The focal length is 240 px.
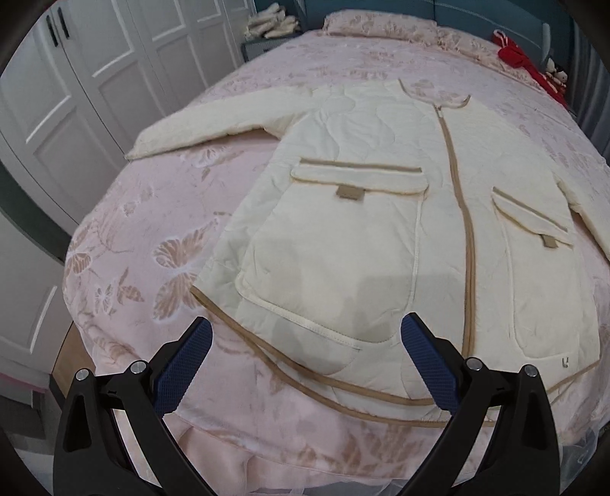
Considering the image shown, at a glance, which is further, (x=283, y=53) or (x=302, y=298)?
(x=283, y=53)

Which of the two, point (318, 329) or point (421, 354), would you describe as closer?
point (421, 354)

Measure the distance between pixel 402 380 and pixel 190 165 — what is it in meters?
0.42

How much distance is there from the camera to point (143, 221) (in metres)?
0.30

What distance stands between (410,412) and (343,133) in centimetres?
34.8

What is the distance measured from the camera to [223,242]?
0.742ft

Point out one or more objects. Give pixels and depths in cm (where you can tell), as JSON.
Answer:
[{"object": "pink bed", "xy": [145, 244], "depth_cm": 27.0}, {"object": "blue headboard", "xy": [476, 19]}, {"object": "pillow", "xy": [381, 23]}, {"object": "cream quilted jacket", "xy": [362, 213], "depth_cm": 22.6}]

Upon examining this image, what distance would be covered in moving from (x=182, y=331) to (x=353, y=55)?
94.4 centimetres

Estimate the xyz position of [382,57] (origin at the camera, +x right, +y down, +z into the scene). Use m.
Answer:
(0.284, -0.691, 0.611)

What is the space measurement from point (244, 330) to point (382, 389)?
0.397 feet

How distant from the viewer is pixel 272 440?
0.15 m

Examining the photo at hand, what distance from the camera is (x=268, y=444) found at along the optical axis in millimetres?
150

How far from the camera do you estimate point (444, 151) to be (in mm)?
282

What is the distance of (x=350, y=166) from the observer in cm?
27.3

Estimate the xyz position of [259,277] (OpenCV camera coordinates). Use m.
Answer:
(-0.041, 0.027, 0.204)

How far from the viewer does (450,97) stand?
41.8cm

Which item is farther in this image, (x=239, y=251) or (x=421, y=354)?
(x=239, y=251)

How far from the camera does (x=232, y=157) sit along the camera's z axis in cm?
34.7
